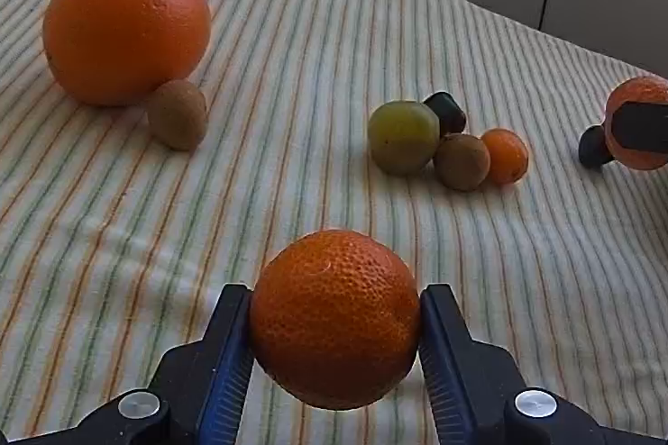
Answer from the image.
**Robot gripper fingers open to 0.01 metres: is the small kiwi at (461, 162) narrow enough to fit between them?**
no

**For horizontal centring in the photo, must the small kiwi travel left or right?**
left

